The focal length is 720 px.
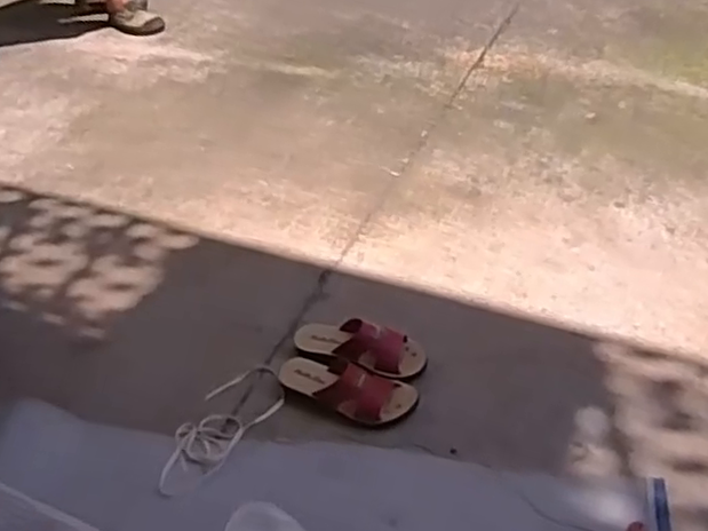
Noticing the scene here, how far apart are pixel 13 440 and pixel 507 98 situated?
1367 mm

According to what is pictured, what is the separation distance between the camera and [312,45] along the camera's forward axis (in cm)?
219.7

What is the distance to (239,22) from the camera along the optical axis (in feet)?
7.775

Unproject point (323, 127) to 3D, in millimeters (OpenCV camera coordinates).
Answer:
(-79, -352, 1851)

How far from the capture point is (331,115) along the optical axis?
189.2cm

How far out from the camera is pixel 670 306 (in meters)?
1.285

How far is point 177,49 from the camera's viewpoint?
2290mm

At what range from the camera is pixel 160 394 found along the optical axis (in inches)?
49.41

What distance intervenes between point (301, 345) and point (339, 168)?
0.595 meters

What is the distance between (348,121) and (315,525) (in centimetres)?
110.1

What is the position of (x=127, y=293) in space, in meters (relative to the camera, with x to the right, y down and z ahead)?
(-0.453, 0.056, 1.451)

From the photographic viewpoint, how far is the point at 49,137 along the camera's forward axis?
6.357ft

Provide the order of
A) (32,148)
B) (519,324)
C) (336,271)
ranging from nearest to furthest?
1. (519,324)
2. (336,271)
3. (32,148)

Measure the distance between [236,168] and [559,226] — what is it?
0.766 metres

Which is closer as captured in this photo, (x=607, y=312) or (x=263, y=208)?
(x=607, y=312)

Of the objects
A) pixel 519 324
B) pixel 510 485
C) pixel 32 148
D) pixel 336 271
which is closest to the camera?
pixel 510 485

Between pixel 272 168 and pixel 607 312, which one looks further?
pixel 272 168

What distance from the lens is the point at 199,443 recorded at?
45.17 inches

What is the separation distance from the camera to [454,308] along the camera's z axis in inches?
52.22

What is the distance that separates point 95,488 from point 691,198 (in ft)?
4.109

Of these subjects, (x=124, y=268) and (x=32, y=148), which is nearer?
(x=124, y=268)

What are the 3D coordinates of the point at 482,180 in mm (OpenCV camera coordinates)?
(284, -189, 1605)

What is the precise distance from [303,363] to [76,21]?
74.58 inches
